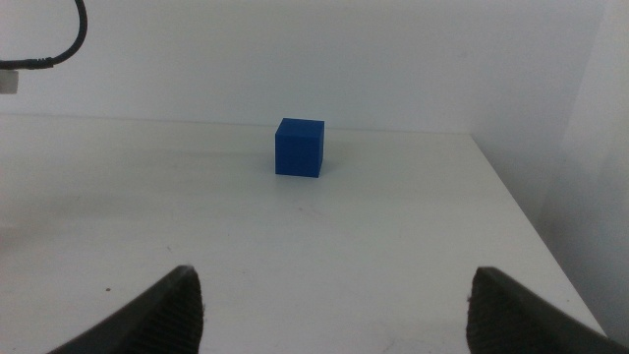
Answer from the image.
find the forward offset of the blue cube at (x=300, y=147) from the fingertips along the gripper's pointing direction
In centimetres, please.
36.9 cm.
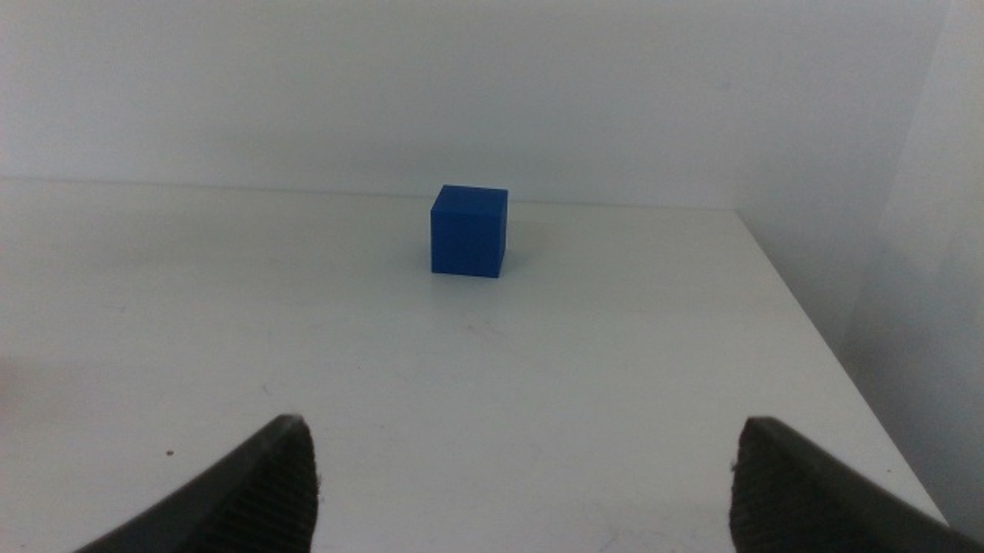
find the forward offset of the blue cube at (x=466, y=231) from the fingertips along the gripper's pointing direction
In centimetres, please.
36.9 cm.
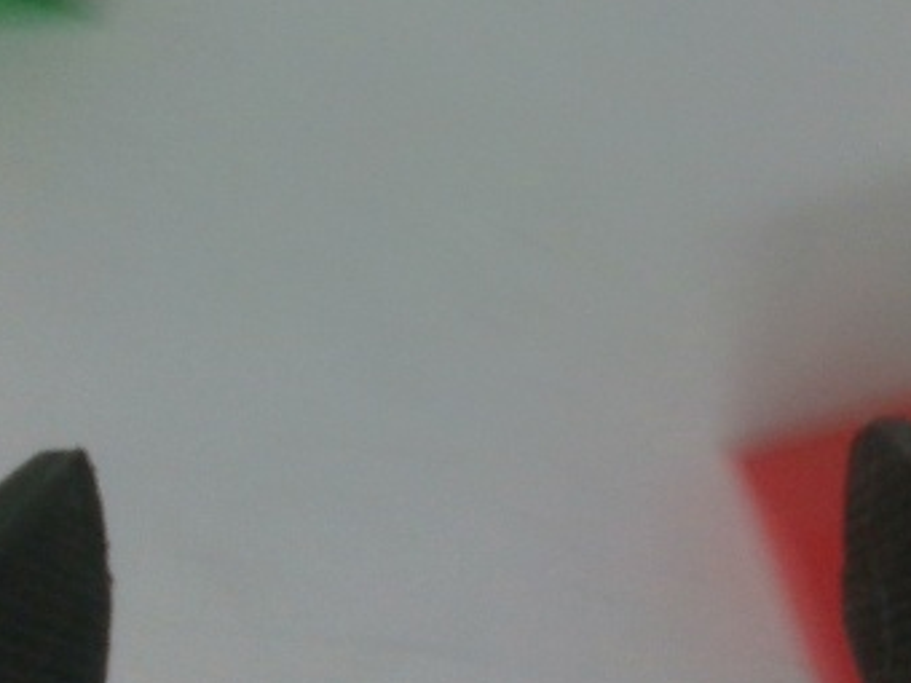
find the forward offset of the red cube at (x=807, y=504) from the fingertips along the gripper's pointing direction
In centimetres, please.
9.8 cm.
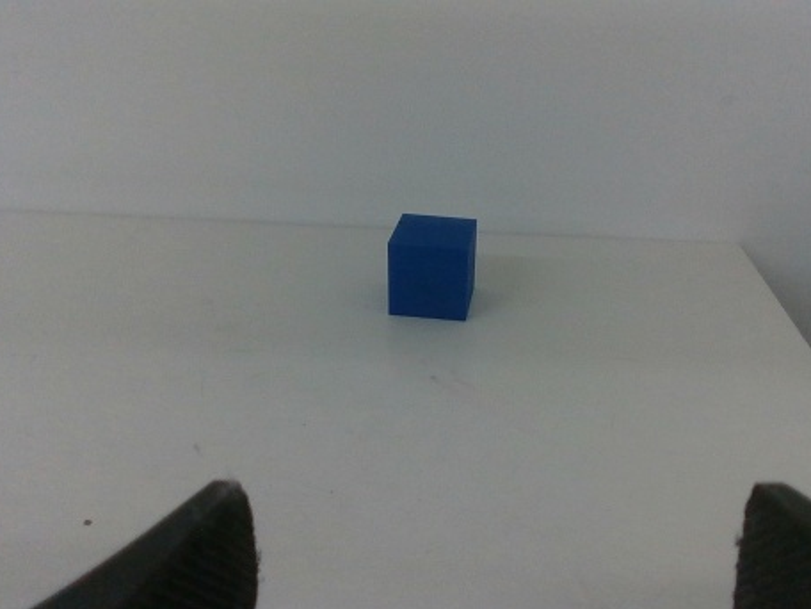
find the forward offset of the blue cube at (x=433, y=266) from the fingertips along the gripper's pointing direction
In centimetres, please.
37.0 cm.
